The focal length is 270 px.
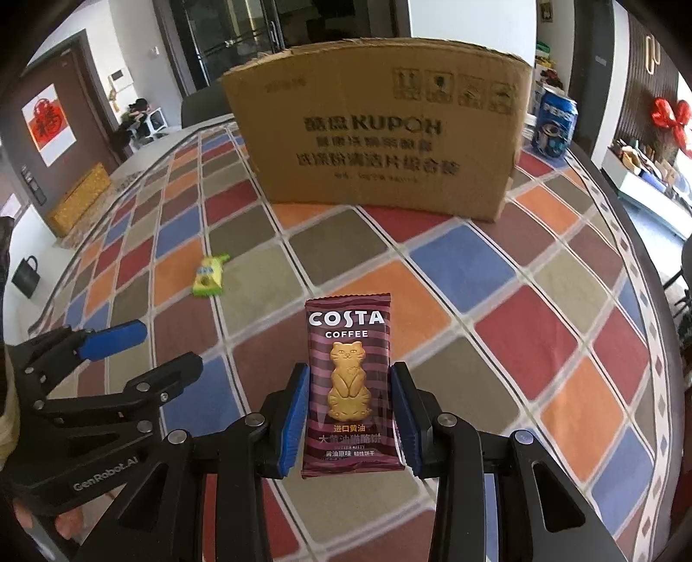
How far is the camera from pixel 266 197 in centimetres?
27.4

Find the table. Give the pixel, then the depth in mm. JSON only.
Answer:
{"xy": [540, 328], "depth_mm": 154}

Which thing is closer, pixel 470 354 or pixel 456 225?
pixel 470 354

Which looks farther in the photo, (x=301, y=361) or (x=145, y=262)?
(x=145, y=262)

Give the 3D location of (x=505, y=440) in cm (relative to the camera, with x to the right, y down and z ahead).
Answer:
(5.2, 4.7, 6.8)

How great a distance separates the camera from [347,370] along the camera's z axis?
0.120 meters

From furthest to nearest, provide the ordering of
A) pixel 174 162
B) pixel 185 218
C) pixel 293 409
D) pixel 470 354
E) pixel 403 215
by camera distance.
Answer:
pixel 174 162 > pixel 185 218 > pixel 403 215 > pixel 470 354 > pixel 293 409

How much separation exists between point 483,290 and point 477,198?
0.264 ft

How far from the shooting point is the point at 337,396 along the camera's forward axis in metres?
0.114

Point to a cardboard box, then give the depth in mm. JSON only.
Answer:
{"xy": [381, 129], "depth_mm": 165}

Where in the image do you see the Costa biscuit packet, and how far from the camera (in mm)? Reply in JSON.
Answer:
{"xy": [348, 381], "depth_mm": 117}

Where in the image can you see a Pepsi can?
(555, 126)

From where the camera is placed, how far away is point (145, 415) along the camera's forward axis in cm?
8.0

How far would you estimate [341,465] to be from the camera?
0.099m

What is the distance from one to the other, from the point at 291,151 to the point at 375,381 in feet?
0.632

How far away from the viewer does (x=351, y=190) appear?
227mm

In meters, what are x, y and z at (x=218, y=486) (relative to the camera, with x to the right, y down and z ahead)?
(-0.032, 0.046, 0.047)

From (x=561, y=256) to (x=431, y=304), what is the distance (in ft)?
0.472

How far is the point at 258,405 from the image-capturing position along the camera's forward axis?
0.496 feet

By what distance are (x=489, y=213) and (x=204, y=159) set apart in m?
0.478

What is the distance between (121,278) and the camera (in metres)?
0.245
